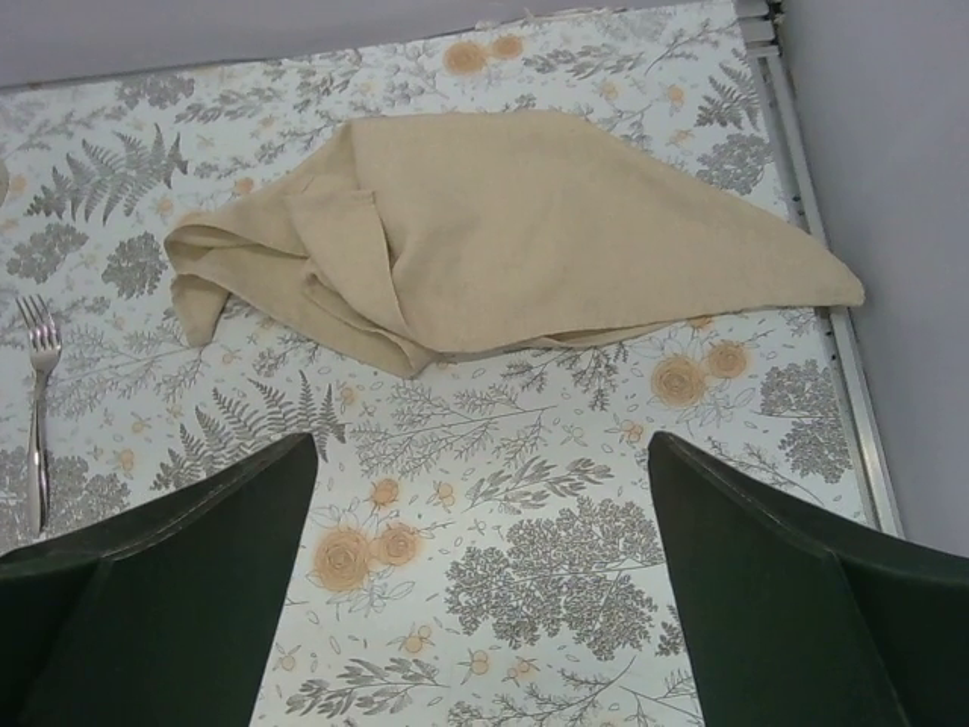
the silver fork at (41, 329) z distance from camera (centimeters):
50.4
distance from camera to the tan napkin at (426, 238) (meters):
0.467
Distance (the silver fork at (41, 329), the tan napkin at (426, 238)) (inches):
13.5
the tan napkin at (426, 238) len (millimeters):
450
